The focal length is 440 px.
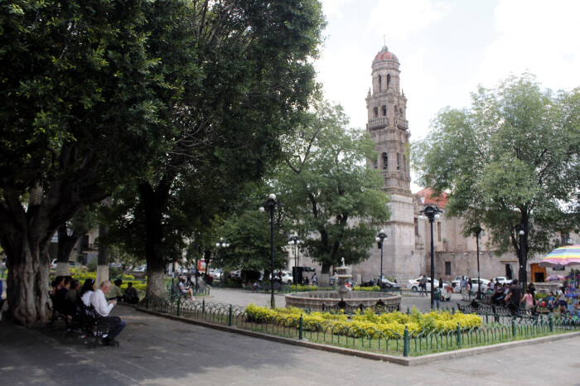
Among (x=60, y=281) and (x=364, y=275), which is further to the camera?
(x=364, y=275)

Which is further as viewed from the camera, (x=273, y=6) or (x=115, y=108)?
(x=273, y=6)

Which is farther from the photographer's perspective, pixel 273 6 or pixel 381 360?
pixel 273 6

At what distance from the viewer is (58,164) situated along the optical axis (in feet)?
44.8

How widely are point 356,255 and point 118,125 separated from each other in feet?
81.8

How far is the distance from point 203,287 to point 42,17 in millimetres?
25378

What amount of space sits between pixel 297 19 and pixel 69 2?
6115mm

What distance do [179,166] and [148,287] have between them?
22.3 feet

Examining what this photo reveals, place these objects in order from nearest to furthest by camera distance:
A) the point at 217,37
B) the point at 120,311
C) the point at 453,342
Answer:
the point at 453,342 → the point at 217,37 → the point at 120,311

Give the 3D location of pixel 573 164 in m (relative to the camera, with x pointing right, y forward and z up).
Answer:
(14.84, 22.80, 1.49)

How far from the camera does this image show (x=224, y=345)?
10.3 metres

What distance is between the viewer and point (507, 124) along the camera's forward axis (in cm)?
2283

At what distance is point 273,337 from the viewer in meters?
11.1

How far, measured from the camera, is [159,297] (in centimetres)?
1691

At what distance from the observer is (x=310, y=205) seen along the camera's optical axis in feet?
109

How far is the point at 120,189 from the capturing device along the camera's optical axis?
16.5m

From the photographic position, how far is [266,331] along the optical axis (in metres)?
11.7

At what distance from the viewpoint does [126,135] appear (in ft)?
30.1

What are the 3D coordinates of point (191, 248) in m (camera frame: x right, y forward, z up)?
(-4.59, 20.38, -2.58)

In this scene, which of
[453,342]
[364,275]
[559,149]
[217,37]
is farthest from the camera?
[364,275]

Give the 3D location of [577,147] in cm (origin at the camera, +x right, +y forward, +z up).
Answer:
(1457, 2206, 233)

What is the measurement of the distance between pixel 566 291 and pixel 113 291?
692 inches

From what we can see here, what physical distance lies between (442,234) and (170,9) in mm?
55139
